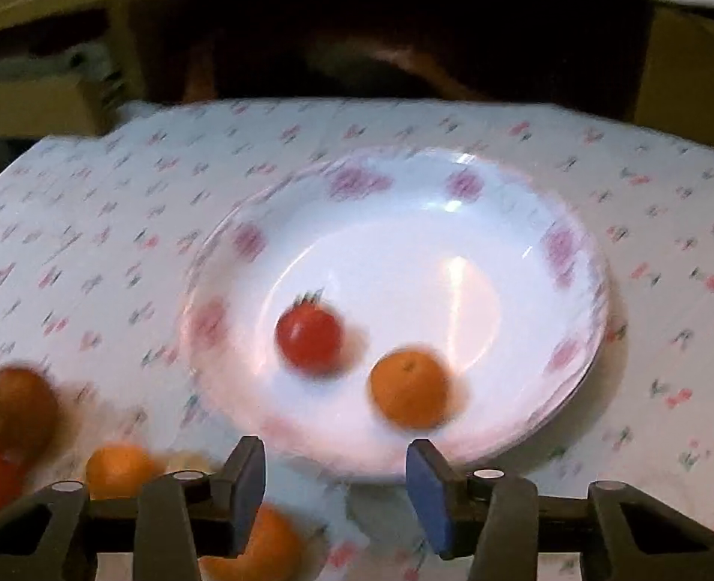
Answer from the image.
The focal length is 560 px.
Measured in 3D, the distance from the red tomato at (310, 338) to the brownish fruit at (19, 407) is 131 millimeters.
Measured in 3D, the distance from the point at (382, 69) to the small orange at (409, 386) is 313 millimeters.
Measured in 3D, the distance from the point at (417, 61) to the point at (2, 10) is 351 millimeters.
